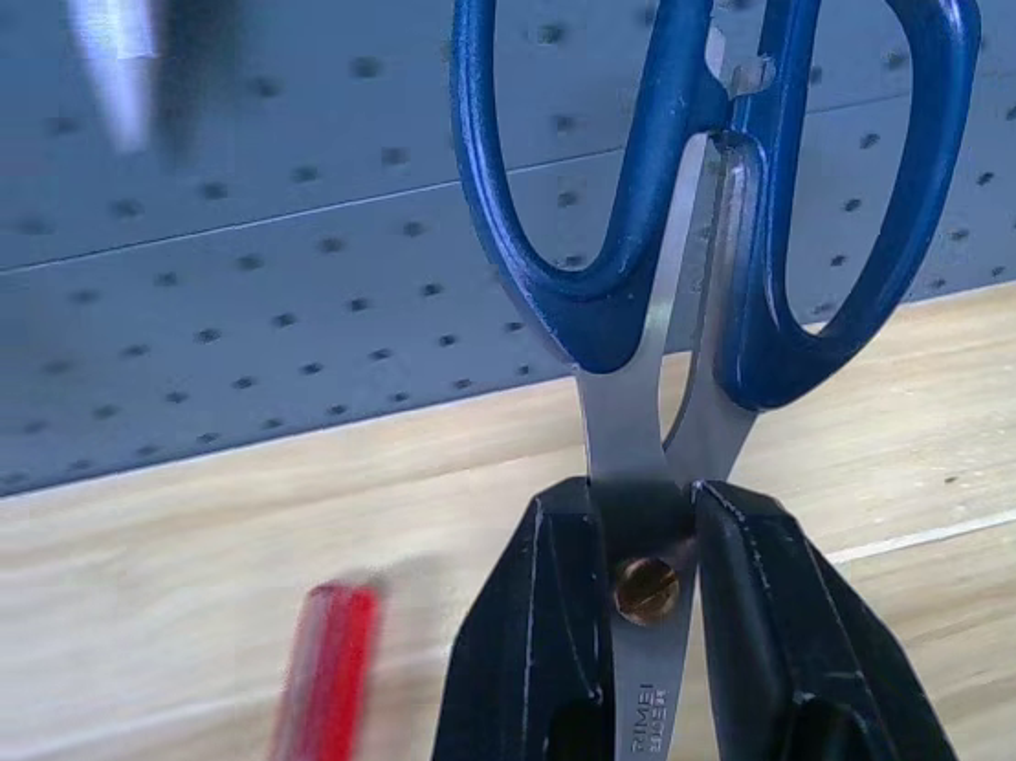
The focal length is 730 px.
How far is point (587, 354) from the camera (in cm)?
9.5
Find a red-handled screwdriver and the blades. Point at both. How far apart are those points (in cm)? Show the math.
Red-handled screwdriver: at (327, 697), depth ~ 20.6 cm
Blades: at (648, 413), depth ~ 9.9 cm
Difference in the image plane ~ 11.3 cm
Depth difference = 20.6 - 9.9 = 10.7 cm
Straight-line distance = sqrt(difference in the image plane**2 + depth difference**2) = sqrt(11.3**2 + 10.7**2) = 15.6 cm
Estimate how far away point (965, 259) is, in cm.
28.6
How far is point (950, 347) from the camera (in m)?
0.28
